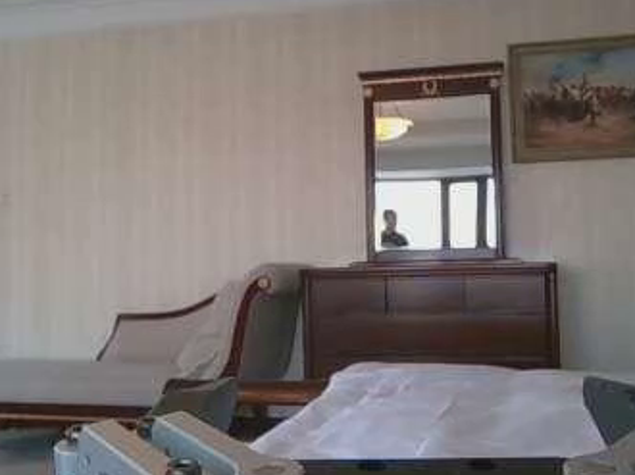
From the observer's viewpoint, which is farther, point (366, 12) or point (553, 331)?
point (366, 12)

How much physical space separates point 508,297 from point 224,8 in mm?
2185

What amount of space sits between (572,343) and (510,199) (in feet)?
2.48

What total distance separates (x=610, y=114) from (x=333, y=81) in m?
1.40

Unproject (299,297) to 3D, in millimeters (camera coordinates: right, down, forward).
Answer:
(-83, 286, 3678)

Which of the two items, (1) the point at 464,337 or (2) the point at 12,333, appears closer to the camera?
(1) the point at 464,337

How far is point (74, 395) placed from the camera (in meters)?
3.45

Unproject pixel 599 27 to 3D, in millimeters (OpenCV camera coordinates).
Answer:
(1377, -1025, 3589)

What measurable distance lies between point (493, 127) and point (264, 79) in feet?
4.06

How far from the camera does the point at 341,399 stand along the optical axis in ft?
4.94

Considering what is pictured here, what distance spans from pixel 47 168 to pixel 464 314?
2515 mm

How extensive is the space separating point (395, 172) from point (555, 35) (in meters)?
1.04

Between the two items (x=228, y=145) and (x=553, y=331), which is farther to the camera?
(x=228, y=145)

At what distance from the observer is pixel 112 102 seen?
167.78 inches

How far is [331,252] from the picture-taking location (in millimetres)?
3908

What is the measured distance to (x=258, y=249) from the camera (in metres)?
4.01

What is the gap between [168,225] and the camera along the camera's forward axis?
415.2 cm

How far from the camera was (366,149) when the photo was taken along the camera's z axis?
12.525 feet

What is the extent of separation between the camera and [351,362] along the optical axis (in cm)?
339.1

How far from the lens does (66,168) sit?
432.1cm

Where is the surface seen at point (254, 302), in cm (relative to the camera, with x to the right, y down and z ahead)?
(-26.2, 27.8, 327.4)
